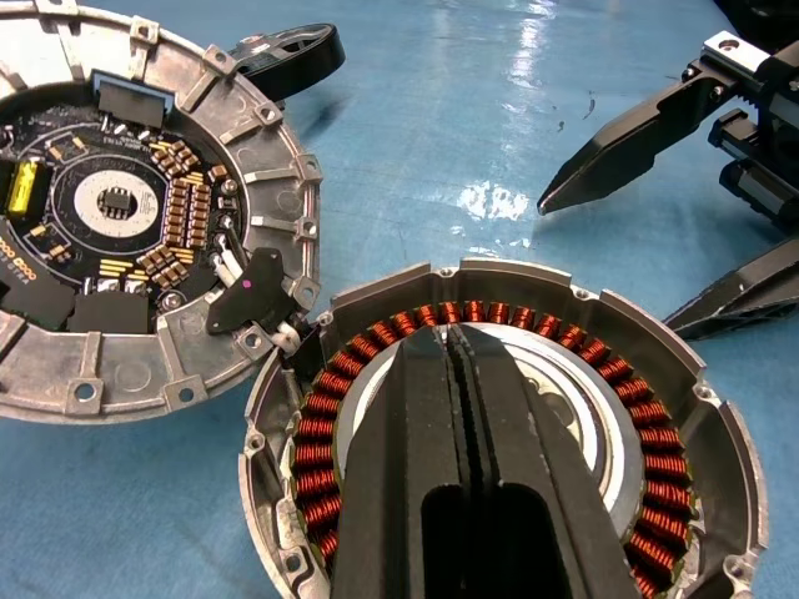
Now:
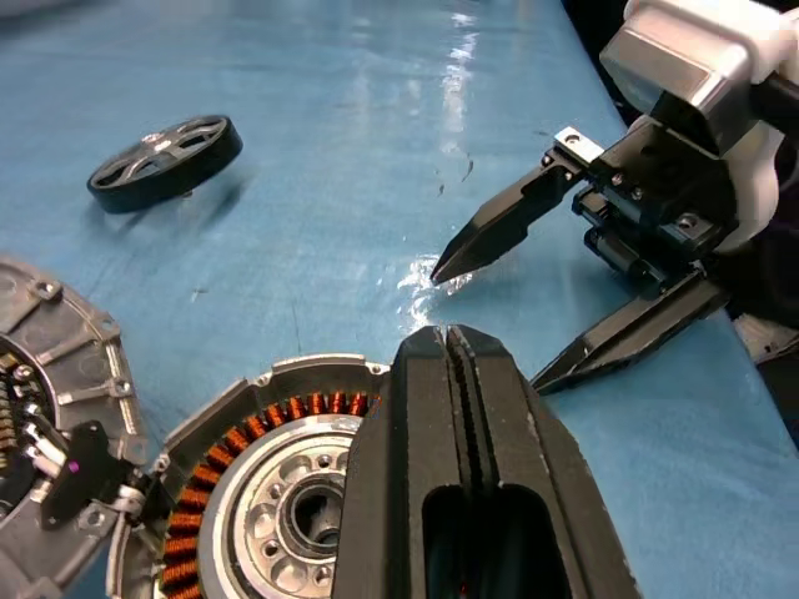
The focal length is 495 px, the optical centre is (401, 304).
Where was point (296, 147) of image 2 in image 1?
[396, 73]
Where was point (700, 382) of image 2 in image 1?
out of view
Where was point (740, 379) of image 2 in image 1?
out of view
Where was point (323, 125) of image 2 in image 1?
[425, 54]
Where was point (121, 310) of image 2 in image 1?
hidden
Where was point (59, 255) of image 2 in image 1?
hidden
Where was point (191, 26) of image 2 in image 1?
out of view
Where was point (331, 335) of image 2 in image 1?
[441, 260]
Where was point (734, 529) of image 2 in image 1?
out of view
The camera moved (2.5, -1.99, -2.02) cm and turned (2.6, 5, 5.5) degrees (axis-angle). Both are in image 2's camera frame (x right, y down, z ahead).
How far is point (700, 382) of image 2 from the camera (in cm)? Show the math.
Same point in image 1: out of view, so can't triangulate
Estimated depth: about 17.8 cm
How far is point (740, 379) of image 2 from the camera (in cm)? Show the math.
Same point in image 1: out of view, so can't triangulate
Estimated depth: about 17.9 cm
